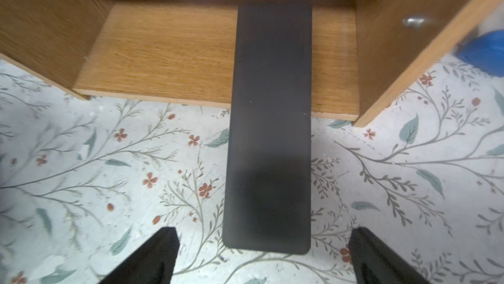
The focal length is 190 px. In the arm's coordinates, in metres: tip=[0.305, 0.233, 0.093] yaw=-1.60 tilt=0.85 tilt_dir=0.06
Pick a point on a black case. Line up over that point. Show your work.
Black case: pixel (270, 124)
Going straight down, the gripper lands at: (271, 231)
Gap right in the picture ≈ 0.000 m
Gap up in the picture ≈ 0.076 m
Picture right, in the arm's axes = (cos(yaw), sin(yaw)) = (cos(-1.60), sin(-1.60)) = (-0.029, -1.000)
Picture up, in the arm's axes = (-sin(yaw), cos(yaw)) = (1.000, -0.029)
Move = gap right * picture right + gap up * picture up = 0.000 * (-0.029, -1.000) + 0.076 * (1.000, -0.029) = (0.076, -0.002) m
Target = tip + move = (0.305, 0.233) + (0.076, -0.002) = (0.381, 0.231) m
Length of the move = sqrt(0.076^2 + (-0.002)^2) = 0.076 m
Lined up to begin with (within 0.02 m)? 0.076 >= 0.02, so no
